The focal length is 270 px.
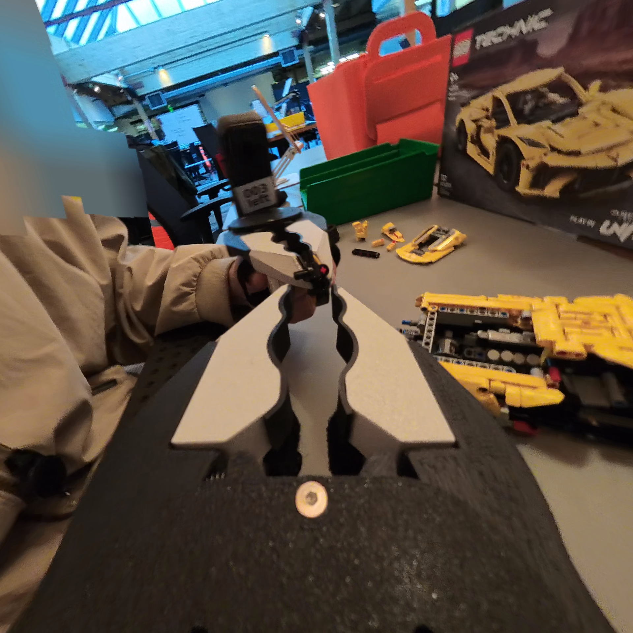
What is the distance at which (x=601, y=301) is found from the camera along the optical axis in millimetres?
189

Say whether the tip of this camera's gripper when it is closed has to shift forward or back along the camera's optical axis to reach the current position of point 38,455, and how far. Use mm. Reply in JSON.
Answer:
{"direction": "forward", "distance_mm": 61}

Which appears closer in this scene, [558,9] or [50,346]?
[50,346]

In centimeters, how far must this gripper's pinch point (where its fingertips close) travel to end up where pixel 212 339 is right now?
25.3

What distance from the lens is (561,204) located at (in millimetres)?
365

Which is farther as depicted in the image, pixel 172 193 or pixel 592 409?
pixel 172 193

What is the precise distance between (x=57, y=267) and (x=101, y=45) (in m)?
7.20

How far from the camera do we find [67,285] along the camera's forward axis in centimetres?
30.1

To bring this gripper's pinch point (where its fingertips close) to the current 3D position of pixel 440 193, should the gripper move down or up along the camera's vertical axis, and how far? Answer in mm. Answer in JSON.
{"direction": "up", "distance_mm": 255}

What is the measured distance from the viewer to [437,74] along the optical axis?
65.1 centimetres

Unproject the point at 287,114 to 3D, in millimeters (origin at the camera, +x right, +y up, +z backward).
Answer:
(-366, 2533, -3332)

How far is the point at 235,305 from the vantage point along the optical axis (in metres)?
0.36

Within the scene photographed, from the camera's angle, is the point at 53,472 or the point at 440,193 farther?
the point at 440,193

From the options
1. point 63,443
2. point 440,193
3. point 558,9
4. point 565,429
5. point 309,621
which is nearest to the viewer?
point 309,621

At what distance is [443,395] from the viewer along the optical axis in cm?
7.4

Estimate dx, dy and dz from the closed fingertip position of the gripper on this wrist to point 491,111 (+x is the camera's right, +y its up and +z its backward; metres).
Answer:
(0.274, 0.305, -0.262)

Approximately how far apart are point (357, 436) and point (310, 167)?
0.77 metres

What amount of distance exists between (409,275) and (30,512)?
477 millimetres

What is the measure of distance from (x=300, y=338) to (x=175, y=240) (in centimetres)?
104.3

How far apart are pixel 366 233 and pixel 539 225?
10.51 inches

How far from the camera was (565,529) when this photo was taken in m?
0.16

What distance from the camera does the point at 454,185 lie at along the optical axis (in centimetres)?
53.5

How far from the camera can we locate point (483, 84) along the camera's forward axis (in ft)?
1.36

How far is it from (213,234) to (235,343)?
1316 mm

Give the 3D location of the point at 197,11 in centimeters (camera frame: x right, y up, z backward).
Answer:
(-206.6, 530.9, -461.6)

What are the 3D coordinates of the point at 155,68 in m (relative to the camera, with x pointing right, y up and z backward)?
(-3.025, 4.662, -4.998)

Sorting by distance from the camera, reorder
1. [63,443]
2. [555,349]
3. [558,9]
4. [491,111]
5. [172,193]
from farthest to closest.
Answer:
[172,193]
[491,111]
[558,9]
[63,443]
[555,349]
